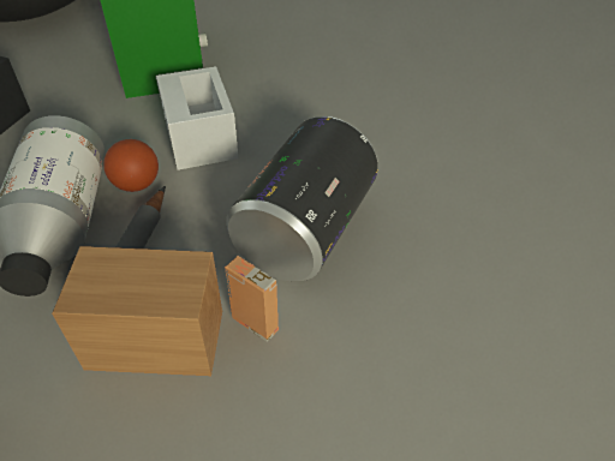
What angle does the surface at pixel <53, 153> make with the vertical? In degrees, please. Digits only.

72

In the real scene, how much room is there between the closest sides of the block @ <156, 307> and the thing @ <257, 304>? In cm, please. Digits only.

0.7

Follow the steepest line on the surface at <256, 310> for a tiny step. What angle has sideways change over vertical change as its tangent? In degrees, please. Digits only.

0

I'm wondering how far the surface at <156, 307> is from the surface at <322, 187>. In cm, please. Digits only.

13.4

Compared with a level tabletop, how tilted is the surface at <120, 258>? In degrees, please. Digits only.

0

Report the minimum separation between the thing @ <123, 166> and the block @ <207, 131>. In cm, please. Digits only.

1.5

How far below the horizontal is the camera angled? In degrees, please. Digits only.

47

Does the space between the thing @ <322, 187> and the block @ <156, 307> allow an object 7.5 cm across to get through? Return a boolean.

false

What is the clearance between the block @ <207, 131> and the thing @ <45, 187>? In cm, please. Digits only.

5.4

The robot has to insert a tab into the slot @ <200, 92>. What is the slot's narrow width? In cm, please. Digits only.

2.7

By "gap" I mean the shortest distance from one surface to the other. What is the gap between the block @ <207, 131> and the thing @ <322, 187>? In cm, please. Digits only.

5.4

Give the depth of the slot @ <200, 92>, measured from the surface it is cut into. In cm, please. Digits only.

3.2

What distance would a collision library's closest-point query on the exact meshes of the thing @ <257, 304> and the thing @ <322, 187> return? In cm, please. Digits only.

3.0

